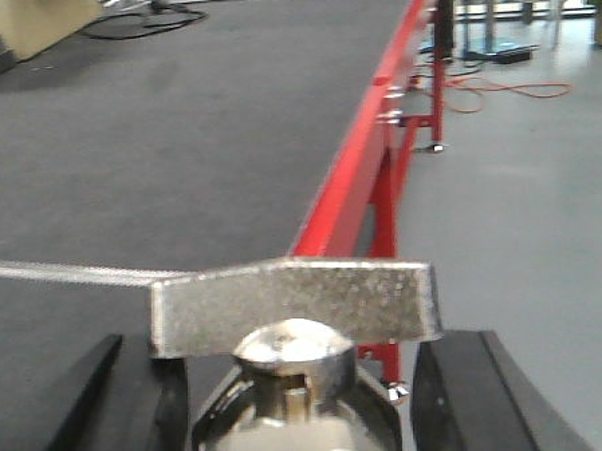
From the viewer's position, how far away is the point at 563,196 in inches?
89.12

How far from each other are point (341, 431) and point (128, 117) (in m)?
1.195

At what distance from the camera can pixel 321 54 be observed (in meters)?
1.408

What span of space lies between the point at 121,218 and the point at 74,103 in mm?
550

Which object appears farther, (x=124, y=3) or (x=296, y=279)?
(x=124, y=3)

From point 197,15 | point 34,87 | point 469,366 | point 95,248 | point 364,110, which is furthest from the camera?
point 197,15

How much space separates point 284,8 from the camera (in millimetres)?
1841

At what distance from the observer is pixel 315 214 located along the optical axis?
83.1 centimetres

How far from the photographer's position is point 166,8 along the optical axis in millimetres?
2013

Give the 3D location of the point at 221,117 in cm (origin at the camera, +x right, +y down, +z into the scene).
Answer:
(-14.0, -19.3, 116.0)

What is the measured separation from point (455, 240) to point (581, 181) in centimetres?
56.9

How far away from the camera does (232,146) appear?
1.043 metres

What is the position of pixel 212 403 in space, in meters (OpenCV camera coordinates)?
(-0.016, 0.032, 0.122)

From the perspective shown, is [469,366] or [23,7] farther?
[23,7]

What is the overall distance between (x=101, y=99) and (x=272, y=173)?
562mm

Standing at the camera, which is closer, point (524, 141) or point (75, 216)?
point (75, 216)

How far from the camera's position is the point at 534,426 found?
0.091 meters

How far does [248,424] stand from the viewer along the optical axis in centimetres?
10.2

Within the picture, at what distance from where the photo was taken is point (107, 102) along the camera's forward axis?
4.289 feet

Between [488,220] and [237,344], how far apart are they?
7.133 ft

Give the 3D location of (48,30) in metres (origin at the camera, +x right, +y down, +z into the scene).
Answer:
(-0.693, -0.539, 1.785)

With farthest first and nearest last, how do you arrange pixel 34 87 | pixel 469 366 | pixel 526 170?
pixel 526 170
pixel 34 87
pixel 469 366

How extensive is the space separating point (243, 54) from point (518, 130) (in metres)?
1.625
